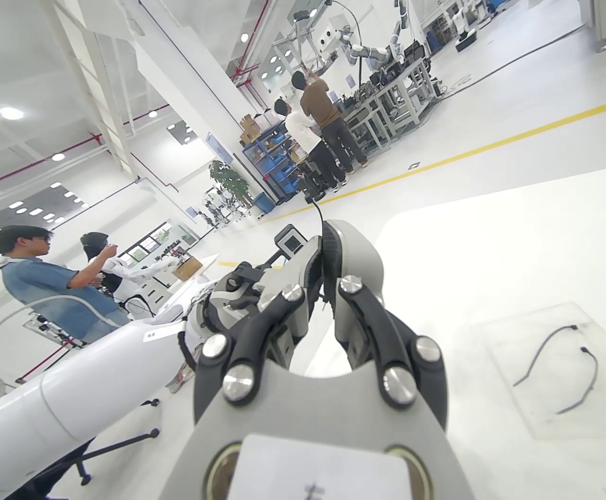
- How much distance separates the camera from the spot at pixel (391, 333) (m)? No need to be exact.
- 0.07 m from the camera.
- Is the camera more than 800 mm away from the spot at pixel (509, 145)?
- yes
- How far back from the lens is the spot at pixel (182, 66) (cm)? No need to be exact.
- It's about 408 cm away.
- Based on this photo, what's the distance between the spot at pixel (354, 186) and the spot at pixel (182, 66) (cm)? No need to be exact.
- I'd say 417 cm.
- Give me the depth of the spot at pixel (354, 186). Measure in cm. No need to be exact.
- Looks like 318 cm.
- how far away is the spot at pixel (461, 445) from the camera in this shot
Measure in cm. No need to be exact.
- Close to 22 cm.
